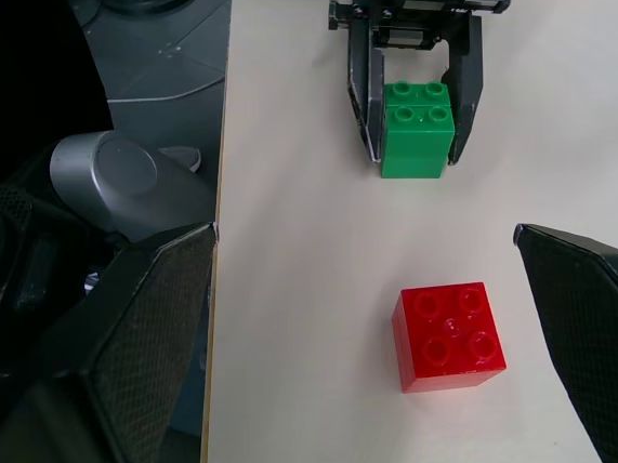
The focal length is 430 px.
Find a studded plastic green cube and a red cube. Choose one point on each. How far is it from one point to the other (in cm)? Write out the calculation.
Studded plastic green cube: pixel (419, 126), depth ~ 19.0 cm
Red cube: pixel (446, 336), depth ~ 14.3 cm
Gap in the image plane ~ 8.0 cm
Depth gap = 19.0 - 14.3 = 4.7 cm
Straight-line distance = sqrt(gap in the image plane**2 + depth gap**2) = sqrt(8.0**2 + 4.7**2) = 9.3 cm
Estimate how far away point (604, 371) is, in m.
0.07
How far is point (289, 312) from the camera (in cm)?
18.4
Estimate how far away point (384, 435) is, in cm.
16.1
